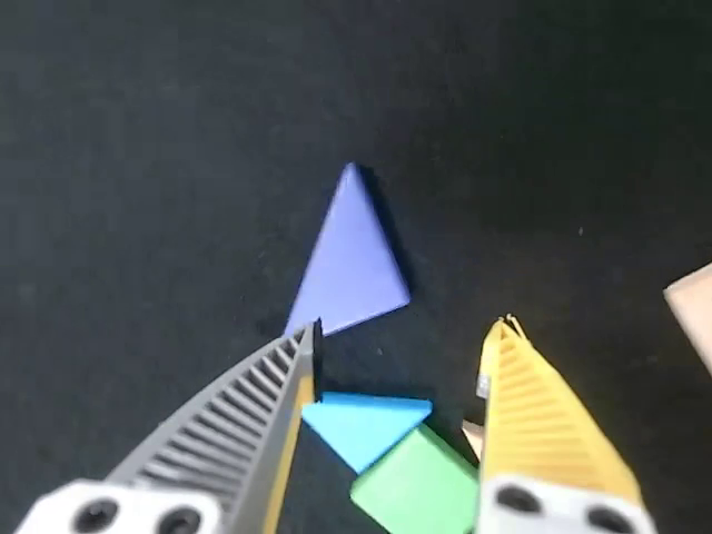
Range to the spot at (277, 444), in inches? Around 3.7 in
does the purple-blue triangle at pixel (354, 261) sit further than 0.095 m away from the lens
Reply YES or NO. YES
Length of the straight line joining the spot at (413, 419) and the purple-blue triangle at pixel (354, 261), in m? Around 0.053 m
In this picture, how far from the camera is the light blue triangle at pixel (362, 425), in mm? Around 160 mm
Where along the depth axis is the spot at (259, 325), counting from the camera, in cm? Around 17.0 cm
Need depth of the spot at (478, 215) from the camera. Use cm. Around 15.3 cm
